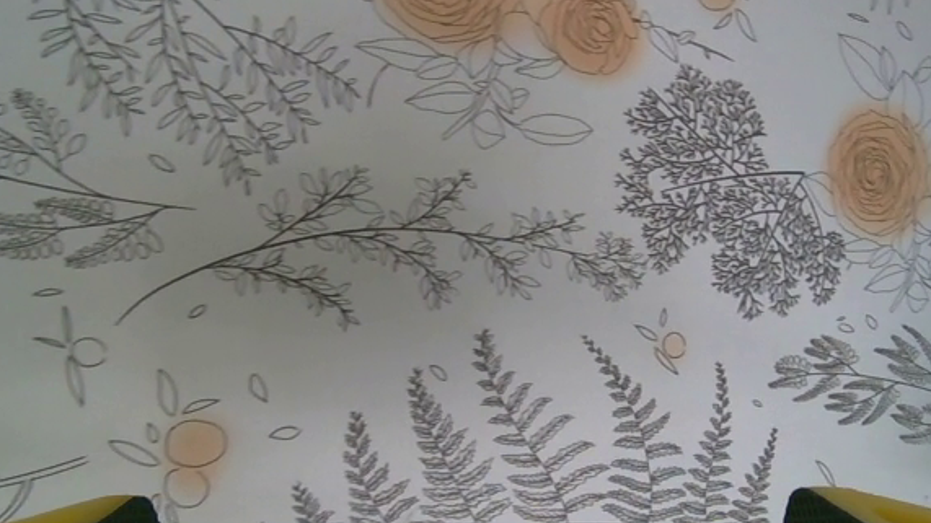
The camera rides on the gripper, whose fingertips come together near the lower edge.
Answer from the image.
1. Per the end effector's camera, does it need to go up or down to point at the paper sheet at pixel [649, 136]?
up
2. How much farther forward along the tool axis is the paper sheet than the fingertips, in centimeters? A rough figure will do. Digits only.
11
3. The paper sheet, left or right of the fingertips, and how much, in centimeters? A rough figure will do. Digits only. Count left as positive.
-5
